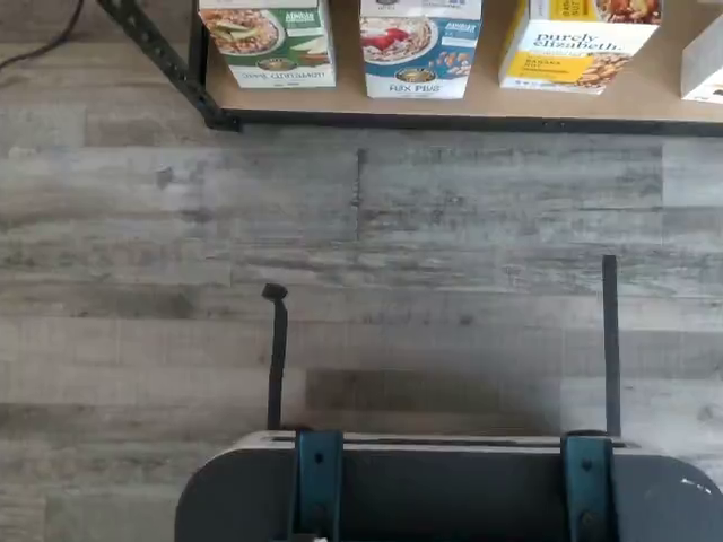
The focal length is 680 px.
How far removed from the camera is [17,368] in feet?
3.216

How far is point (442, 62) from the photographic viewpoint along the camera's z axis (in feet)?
2.552

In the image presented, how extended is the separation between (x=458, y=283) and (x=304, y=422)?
290 mm

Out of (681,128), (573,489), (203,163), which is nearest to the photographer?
(573,489)

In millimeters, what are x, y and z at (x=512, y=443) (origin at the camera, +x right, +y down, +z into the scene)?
(135, 153, 653)

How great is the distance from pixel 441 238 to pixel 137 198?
441mm

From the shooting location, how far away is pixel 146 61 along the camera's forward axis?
998 millimetres

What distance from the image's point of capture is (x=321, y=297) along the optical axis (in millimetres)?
962

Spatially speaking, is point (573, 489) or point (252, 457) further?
point (252, 457)

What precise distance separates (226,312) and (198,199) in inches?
6.61

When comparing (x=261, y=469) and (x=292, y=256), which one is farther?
(x=292, y=256)

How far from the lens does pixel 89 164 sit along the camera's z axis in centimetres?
99.4

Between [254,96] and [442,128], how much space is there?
0.259m

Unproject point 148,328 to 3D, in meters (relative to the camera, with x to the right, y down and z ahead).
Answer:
(-0.318, 0.063, 0.975)

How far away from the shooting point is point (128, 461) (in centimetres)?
96.6

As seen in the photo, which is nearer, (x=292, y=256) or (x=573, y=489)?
(x=573, y=489)

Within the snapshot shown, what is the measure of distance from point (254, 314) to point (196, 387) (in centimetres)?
13.3

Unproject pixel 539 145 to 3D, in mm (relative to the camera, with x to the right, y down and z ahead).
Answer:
(236, -194, 956)

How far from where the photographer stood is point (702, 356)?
0.927 metres

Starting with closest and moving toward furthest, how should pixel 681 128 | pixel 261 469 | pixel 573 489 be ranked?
pixel 573 489
pixel 261 469
pixel 681 128

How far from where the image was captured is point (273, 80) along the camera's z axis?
2.845 feet

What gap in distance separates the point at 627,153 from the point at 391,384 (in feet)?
1.505

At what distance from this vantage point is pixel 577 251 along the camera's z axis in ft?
3.095
